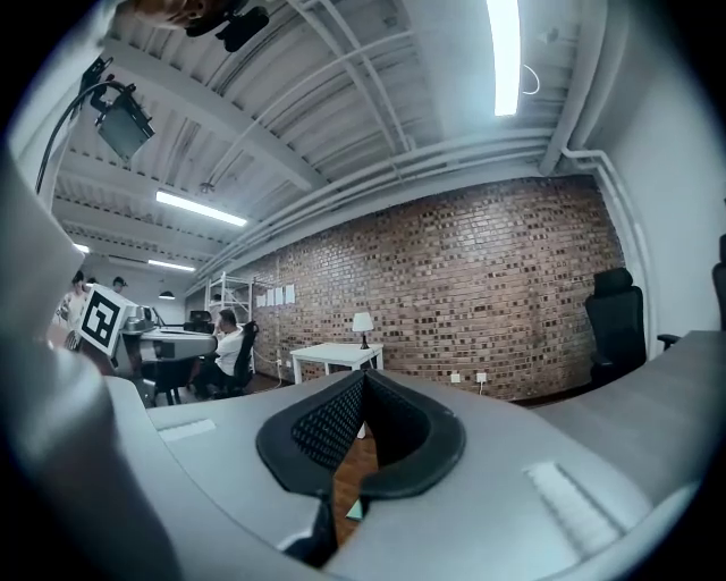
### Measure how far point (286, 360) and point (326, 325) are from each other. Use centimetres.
Best guess: 107.0 centimetres.

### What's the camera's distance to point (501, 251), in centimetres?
Estimated at 143.2 centimetres.

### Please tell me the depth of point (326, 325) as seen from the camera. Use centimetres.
Around 225.4 centimetres.

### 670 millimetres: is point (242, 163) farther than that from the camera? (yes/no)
Yes

